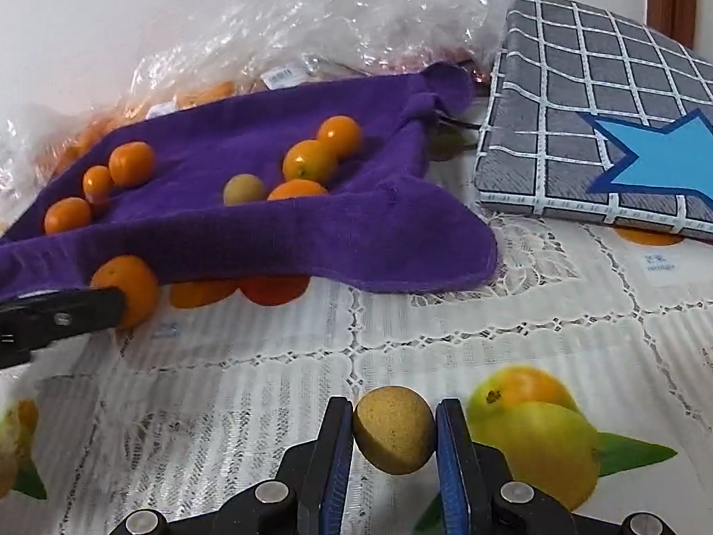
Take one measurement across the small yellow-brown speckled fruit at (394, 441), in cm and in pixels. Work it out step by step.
Actual span ≈ 2.5 cm
Edge pixels: (391, 386), (397, 475)
Span in the image = sqrt((397 - 391)^2 + (475 - 386)^2) = 89 px
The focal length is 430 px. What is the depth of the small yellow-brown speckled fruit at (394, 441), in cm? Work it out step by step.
Distance from the camera = focal length * actual span / span in the image = 430 * 2.5 / 89 = 12.1 cm
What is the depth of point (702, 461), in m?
0.11
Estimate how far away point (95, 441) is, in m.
0.15
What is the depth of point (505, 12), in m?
0.31
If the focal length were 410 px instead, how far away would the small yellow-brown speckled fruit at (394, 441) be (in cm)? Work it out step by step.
Distance from the camera = focal length * actual span / span in the image = 410 * 2.5 / 89 = 11.5 cm
